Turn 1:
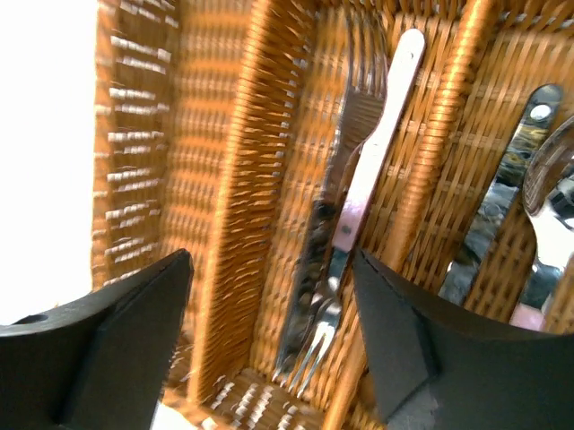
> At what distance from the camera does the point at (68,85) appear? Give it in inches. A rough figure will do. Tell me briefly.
12 inches or so.
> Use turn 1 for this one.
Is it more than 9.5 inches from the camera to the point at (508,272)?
no
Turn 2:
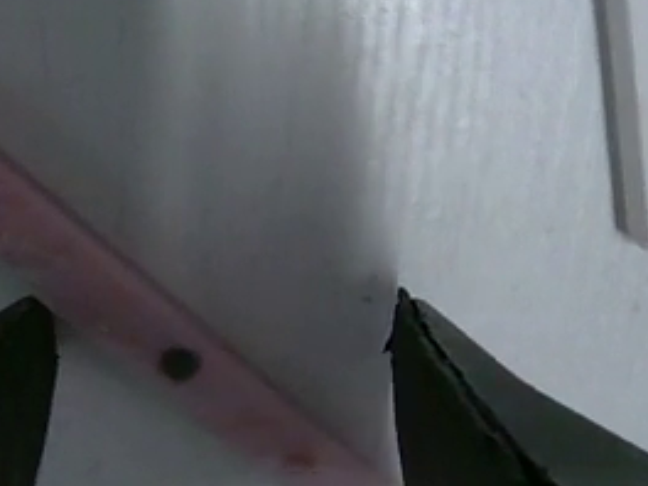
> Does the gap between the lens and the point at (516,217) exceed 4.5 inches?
yes
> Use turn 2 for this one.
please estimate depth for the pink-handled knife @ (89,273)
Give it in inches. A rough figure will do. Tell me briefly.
Around 6 inches.
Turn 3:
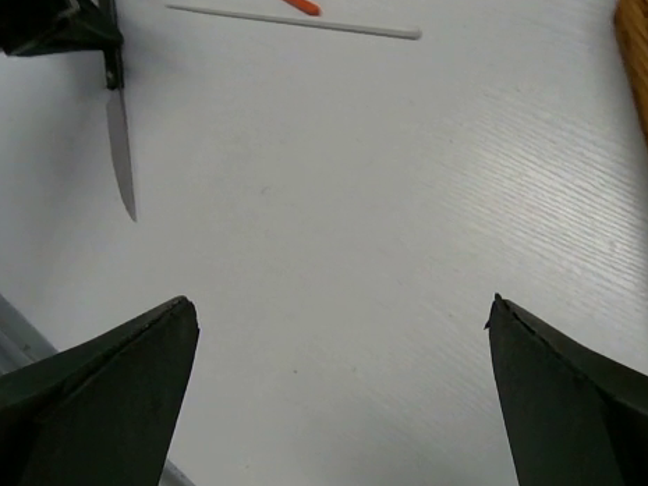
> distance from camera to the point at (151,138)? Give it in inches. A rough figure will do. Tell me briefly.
About 18 inches from the camera.
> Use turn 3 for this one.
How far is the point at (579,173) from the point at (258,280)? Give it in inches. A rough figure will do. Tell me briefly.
~9 inches
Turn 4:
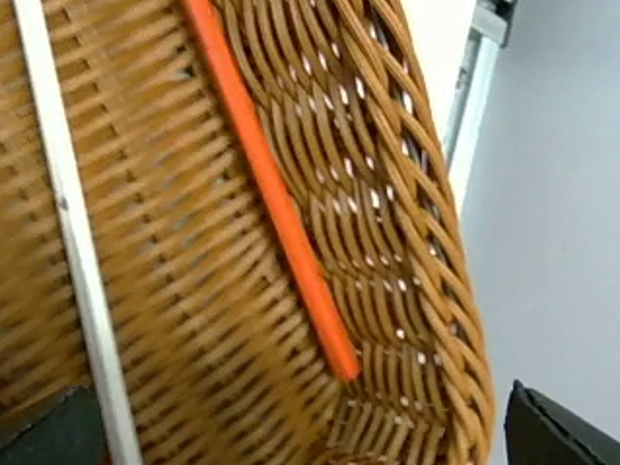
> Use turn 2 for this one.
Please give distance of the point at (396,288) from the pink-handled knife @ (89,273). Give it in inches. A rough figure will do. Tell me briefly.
Straight line: 2 inches.
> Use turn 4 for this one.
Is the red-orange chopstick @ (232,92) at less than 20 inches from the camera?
yes
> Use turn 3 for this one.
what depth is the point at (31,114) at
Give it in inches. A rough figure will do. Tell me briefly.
Around 21 inches.
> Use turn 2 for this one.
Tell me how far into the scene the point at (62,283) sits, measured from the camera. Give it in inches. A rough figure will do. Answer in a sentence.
Its depth is about 6 inches.
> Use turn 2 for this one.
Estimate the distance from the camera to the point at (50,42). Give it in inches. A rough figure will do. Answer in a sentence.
The point at (50,42) sits about 5 inches away.
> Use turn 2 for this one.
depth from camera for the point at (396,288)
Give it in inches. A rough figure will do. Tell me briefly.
About 6 inches from the camera.
